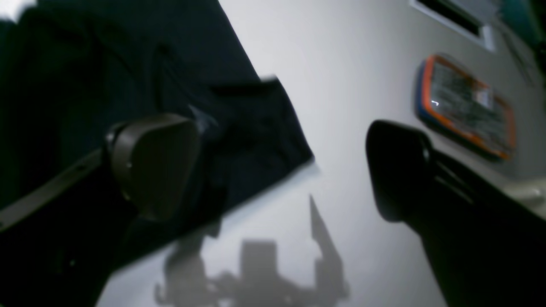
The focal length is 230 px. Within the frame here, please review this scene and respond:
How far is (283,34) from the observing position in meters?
0.372

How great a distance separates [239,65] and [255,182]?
0.539ft

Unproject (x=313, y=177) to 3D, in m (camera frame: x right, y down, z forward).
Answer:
(0.054, 0.032, 0.317)

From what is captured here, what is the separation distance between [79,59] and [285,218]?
0.293 m

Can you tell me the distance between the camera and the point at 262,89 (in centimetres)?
32.3

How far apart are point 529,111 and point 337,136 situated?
542mm

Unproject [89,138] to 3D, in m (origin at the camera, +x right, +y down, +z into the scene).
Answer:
(-0.192, -0.016, 0.243)

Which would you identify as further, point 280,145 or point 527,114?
point 527,114

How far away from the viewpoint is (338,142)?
34.7cm

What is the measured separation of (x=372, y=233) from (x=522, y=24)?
79.4cm

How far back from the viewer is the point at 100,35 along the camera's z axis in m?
0.271

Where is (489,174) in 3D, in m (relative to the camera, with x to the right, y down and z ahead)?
(0.402, 0.039, 0.430)

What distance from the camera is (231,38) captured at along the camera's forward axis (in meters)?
0.332

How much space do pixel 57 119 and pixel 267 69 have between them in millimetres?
253

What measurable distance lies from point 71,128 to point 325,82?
1.090 feet

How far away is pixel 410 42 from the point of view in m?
0.465

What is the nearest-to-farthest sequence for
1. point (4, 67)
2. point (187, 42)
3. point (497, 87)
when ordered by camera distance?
point (4, 67)
point (187, 42)
point (497, 87)

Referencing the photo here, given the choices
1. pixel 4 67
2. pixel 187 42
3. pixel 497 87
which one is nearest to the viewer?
pixel 4 67

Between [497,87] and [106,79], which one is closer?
[106,79]

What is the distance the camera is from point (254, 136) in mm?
299

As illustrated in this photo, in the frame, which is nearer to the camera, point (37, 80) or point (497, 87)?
point (37, 80)

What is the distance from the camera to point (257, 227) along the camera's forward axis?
27.8 centimetres

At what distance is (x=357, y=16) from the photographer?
43.7 cm
